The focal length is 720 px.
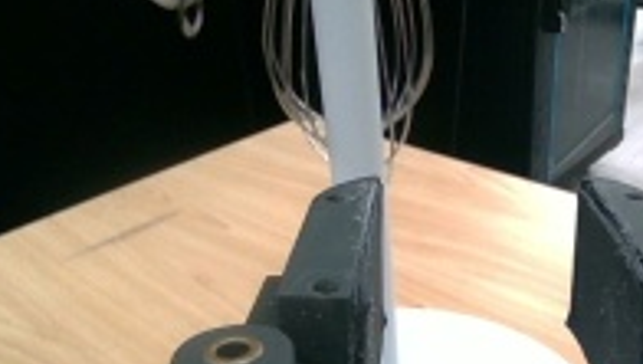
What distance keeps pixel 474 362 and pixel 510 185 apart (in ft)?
0.76

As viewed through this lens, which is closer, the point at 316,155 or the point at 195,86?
the point at 316,155

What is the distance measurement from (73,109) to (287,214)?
2.921 ft

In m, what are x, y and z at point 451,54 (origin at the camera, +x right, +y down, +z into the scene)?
(0.281, -0.274, 1.516)

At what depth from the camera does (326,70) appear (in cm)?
23.8

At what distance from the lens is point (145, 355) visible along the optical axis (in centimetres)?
40.6

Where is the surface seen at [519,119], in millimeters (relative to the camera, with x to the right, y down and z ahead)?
(451, -142, 1574)

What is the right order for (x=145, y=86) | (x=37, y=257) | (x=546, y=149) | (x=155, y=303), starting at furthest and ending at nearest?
(x=546, y=149) > (x=145, y=86) > (x=37, y=257) > (x=155, y=303)

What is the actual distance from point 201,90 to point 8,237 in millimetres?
956

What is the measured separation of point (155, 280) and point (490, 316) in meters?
0.22

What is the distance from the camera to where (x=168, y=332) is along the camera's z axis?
0.42 m

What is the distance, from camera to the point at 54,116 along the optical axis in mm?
1307

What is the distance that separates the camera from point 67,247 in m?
0.53

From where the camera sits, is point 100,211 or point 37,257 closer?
point 37,257

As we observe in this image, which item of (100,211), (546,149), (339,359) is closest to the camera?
(339,359)

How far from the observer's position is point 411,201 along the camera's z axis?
21.38 inches

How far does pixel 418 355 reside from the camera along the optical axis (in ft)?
1.19

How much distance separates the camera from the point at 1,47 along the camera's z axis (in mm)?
1222

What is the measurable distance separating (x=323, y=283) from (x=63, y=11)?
1.29 meters

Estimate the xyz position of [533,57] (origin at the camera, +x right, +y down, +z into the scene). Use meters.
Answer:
(0.458, -0.270, 1.502)

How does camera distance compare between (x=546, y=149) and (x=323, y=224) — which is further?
(x=546, y=149)

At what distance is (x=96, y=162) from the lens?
1.38 metres

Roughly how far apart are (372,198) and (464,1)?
1.46m
